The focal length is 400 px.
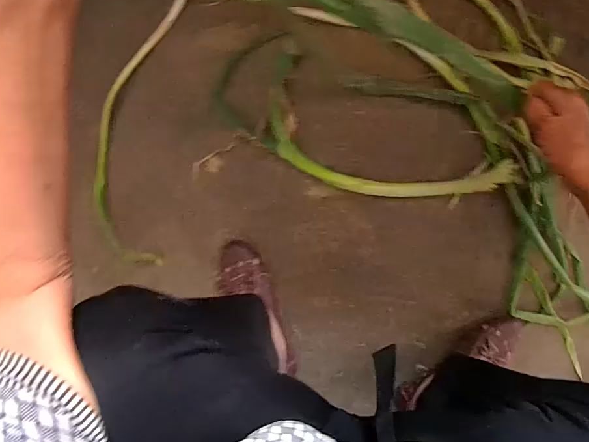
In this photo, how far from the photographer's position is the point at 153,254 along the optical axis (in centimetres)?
62.0

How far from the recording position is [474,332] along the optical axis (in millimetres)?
529

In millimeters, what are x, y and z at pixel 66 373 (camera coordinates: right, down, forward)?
(-123, 79, 178)

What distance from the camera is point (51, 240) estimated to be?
8.43 inches

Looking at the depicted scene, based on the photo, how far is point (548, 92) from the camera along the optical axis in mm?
282

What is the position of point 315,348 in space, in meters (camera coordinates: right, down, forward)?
(0.031, 0.193, 0.589)

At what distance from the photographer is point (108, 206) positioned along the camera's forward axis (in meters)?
0.625

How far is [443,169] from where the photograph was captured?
1.621 ft

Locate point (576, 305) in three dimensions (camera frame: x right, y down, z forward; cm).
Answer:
(41.7, 12.3, 47.7)

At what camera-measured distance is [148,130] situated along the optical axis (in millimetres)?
582

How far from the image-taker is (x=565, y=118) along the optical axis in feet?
0.858

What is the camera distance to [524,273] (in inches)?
19.45
